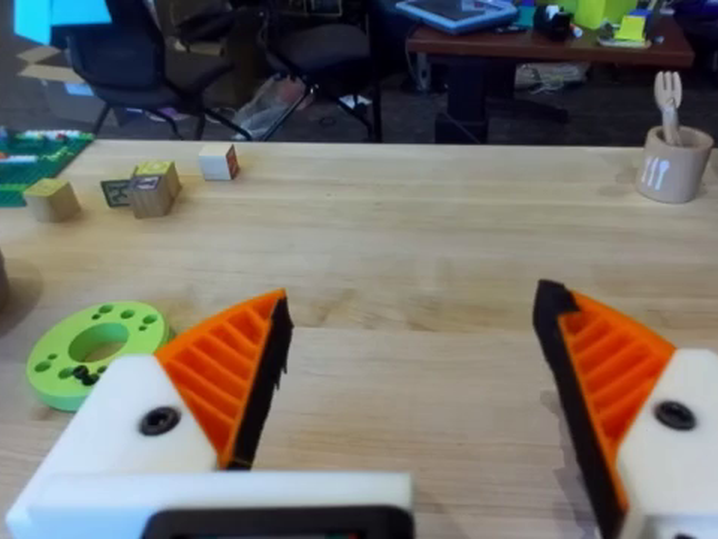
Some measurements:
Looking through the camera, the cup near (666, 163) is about 20.3 inches away.
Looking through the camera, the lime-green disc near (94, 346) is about 16.3 inches away.
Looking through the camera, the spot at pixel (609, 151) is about 24.7 inches away.
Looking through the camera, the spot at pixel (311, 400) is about 14.5 inches away.
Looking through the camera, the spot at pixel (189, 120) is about 103.8 inches away.
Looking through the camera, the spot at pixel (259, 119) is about 110.3 inches away.
